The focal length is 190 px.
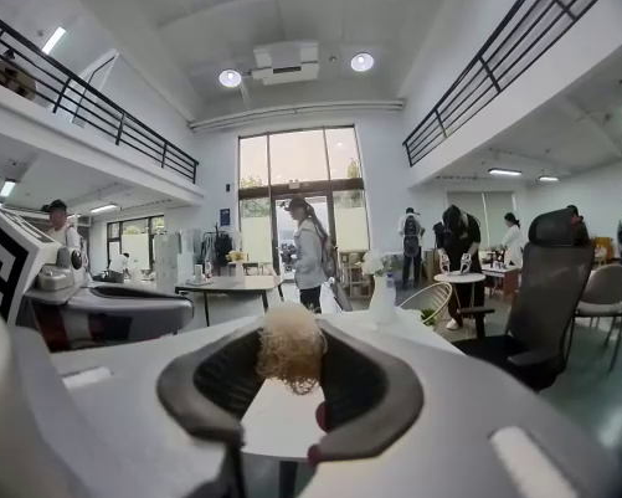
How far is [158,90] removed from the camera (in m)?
2.548

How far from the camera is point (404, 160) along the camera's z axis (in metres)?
4.520

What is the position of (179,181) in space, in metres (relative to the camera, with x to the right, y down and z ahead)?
(-3.034, -1.500, 3.545)

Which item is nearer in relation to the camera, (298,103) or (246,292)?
(246,292)

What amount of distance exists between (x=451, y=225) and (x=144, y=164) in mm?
4792

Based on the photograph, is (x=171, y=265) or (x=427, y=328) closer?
(x=427, y=328)

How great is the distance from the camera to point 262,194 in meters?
4.758

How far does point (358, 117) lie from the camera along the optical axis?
4539 millimetres

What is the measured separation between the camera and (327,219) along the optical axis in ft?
15.895

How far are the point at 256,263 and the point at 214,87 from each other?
502.4 cm

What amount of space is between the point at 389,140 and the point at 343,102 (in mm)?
1645

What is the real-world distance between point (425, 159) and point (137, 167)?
5940 mm

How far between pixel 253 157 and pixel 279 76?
226.1 centimetres

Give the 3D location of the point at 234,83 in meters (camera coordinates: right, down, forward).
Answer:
(-1.715, -3.757, 3.105)

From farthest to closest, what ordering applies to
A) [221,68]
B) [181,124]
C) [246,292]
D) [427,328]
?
[181,124] → [221,68] → [246,292] → [427,328]

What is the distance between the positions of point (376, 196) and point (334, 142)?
198.2 centimetres

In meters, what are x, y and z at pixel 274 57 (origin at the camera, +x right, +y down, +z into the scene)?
(-0.684, -4.009, 2.729)

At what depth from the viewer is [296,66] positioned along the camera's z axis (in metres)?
2.806

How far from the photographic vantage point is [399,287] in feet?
12.633

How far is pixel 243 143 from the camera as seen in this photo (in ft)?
15.510

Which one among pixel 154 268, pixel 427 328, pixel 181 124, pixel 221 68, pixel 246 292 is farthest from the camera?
pixel 154 268

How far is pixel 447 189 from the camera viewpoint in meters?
4.508

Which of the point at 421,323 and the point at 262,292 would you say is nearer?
the point at 421,323
